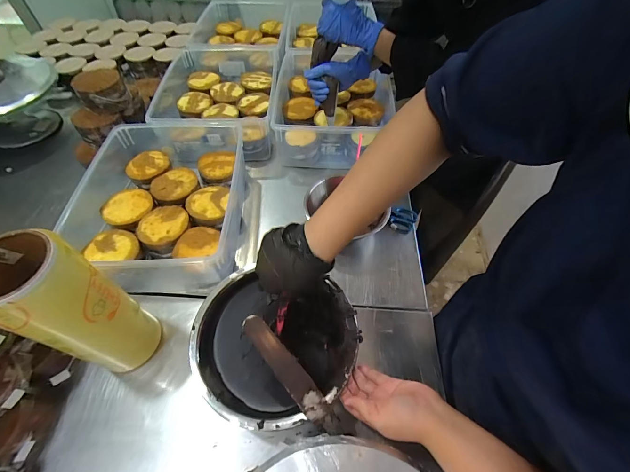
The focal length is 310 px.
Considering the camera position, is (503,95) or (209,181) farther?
(209,181)

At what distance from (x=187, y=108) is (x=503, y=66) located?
2.471ft

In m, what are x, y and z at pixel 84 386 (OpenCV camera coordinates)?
(-0.360, 0.236, 0.471)

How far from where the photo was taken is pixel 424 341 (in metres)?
0.52

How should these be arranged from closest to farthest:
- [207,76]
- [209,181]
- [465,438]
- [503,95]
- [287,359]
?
1. [503,95]
2. [465,438]
3. [287,359]
4. [209,181]
5. [207,76]

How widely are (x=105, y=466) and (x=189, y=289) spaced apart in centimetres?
26.9

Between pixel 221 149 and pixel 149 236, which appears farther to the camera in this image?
pixel 221 149

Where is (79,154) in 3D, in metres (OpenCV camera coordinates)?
(-0.538, -0.186, 0.688)

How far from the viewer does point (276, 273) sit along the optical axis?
13.95 inches

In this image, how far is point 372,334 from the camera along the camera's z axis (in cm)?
52.5

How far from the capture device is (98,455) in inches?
16.50

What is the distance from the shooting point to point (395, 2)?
0.60 metres

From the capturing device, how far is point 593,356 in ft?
0.57

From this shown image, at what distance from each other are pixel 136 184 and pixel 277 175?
31.2cm

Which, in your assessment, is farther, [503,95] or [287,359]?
[287,359]

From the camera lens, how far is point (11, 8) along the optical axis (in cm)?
130.9

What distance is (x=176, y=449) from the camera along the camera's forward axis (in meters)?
0.43

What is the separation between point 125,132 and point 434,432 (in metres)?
0.77

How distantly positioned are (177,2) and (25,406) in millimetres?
1979

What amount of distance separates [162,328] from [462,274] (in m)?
1.23

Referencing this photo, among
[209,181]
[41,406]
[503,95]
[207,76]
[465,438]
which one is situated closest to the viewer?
[503,95]

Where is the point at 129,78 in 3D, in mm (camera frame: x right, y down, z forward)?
(-597, -509, 973)

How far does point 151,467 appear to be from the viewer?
42.0 centimetres
